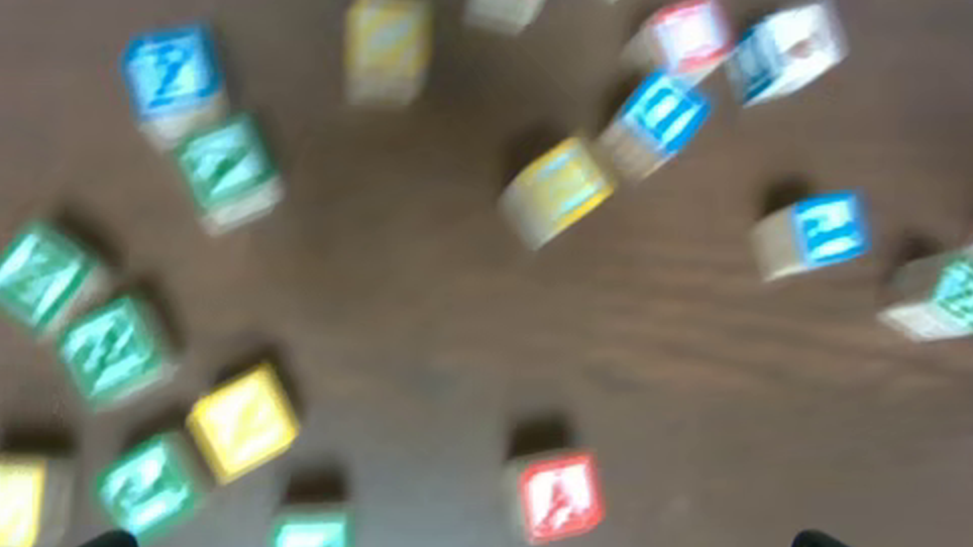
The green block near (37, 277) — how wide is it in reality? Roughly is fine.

approximately 3 centimeters

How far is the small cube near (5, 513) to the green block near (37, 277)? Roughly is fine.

approximately 9 centimeters

